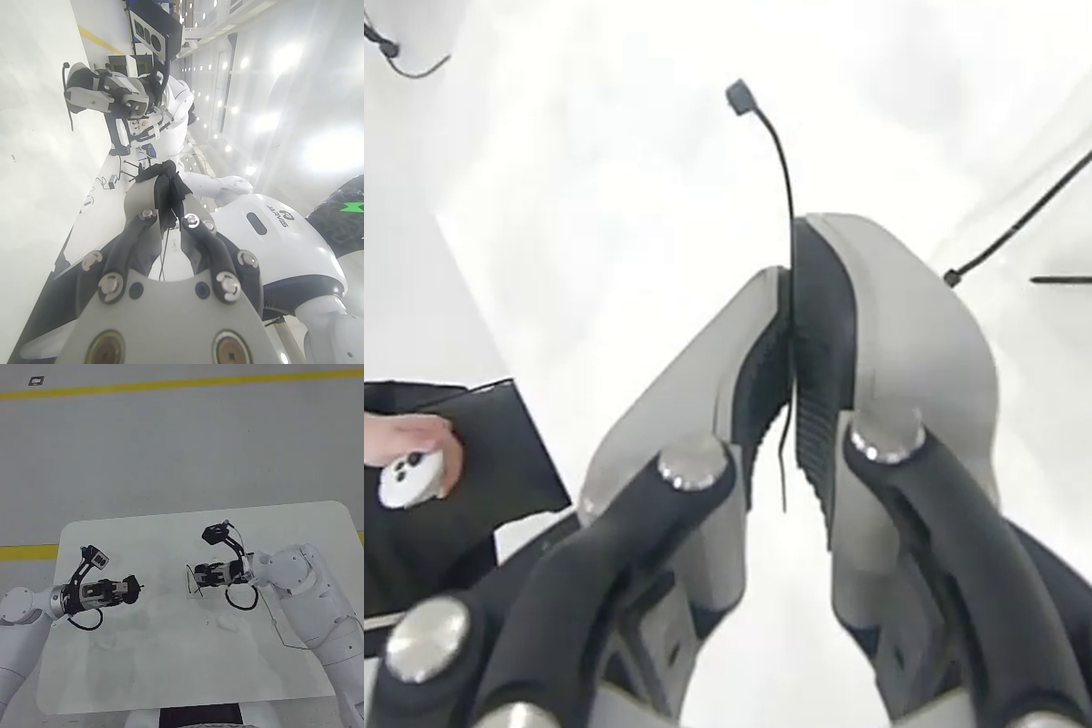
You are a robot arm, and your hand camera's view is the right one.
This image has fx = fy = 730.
1. whether the surface at (754,220) is farther from the viewer than the surface at (533,682)
yep
2. I want to know how far the surface at (869,118) is from the camera. Answer in centimetres.
Its depth is about 26.5 centimetres.
3. So how far away from us is the surface at (446,318) in this picture? Answer in centimetres.
The camera is 226.8 centimetres from the surface at (446,318).
